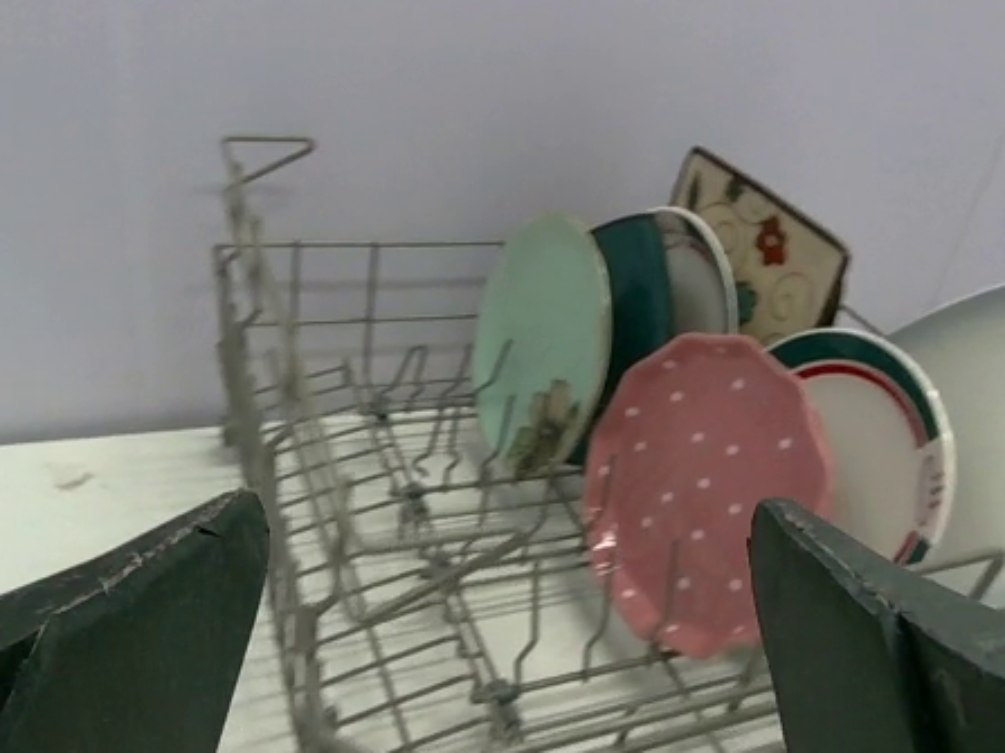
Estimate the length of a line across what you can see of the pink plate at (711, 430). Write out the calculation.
Physical span ≈ 19.0 cm
Edges: (629, 622), (772, 355)
Span in pixels = √((772 − 629)² + (622 − 355)²) = 303 px
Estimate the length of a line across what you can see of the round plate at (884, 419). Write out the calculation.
Physical span ≈ 15.4 cm
Edges: (838, 329), (922, 559)
Span in pixels = √((922 − 838)² + (559 − 329)²) = 245 px
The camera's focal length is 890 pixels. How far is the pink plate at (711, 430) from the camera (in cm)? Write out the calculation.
Depth = focal length × physical span / span in pixels = 890 × 19.0 / 303 = 55.8 cm
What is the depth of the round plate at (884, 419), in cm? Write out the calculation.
Depth = focal length × physical span / span in pixels = 890 × 15.4 / 245 = 55.9 cm
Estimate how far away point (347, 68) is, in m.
0.615
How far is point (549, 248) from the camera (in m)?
0.637
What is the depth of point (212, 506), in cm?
13.4
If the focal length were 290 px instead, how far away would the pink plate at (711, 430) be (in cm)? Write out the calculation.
Depth = focal length × physical span / span in pixels = 290 × 19.0 / 303 = 18.2 cm
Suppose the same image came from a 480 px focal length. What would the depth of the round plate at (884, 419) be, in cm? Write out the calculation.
Depth = focal length × physical span / span in pixels = 480 × 15.4 / 245 = 30.2 cm
